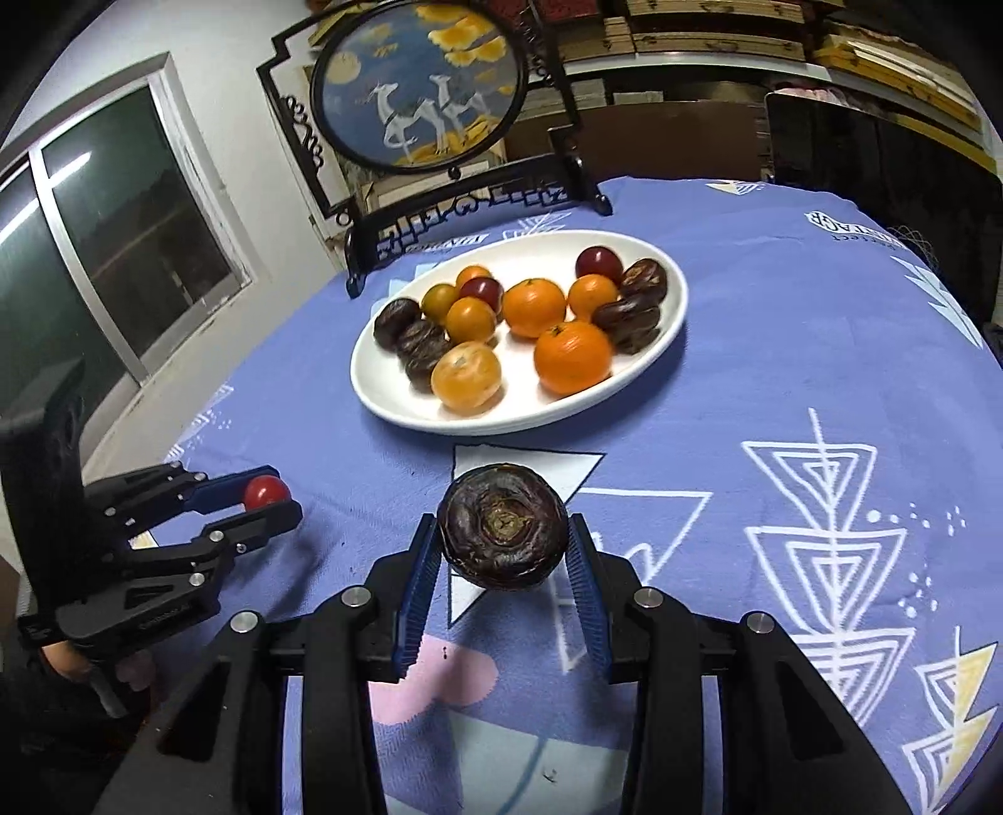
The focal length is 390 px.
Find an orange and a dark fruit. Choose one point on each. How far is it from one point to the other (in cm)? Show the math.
Orange: pixel (534, 304), depth ≈ 25.3 cm
Dark fruit: pixel (503, 521), depth ≈ 11.7 cm
Offset across the image ≈ 11.4 cm
Depth offset = 25.3 - 11.7 = 13.6 cm
Total distance = √(offset across the image² + depth offset²) = √(11.4² + 13.6²) = 17.7 cm
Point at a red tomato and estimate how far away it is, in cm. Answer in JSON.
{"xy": [262, 491], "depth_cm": 17.1}
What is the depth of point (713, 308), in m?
0.259
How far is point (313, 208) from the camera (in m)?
1.229
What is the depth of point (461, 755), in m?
0.111
